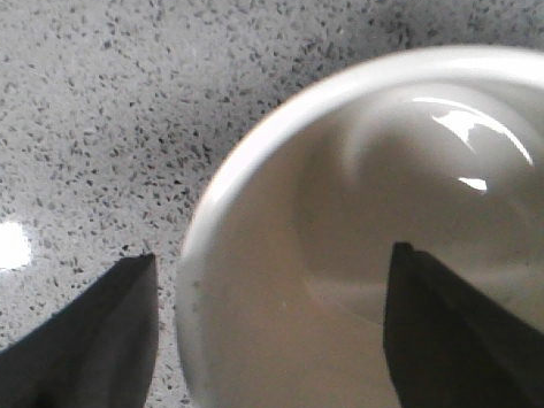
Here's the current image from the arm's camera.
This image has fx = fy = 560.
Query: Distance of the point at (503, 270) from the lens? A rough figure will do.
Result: 18 centimetres.
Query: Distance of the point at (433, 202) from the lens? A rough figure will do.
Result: 17 centimetres.
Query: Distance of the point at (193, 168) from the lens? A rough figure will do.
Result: 19 centimetres.
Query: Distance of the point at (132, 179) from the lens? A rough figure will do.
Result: 19 centimetres.
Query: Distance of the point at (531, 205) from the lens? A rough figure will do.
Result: 17 centimetres.
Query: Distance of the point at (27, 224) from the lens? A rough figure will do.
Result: 20 centimetres.
